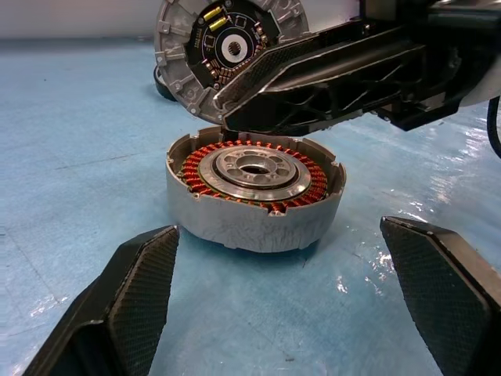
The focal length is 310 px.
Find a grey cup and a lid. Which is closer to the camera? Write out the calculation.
Grey cup: pixel (251, 226), depth ~ 12.4 cm
Lid: pixel (226, 48), depth ~ 17.1 cm
Comparison: 12.4 < 17.1
Closer: grey cup
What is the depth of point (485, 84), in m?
0.108
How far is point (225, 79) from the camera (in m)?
0.178
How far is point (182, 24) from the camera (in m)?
0.159
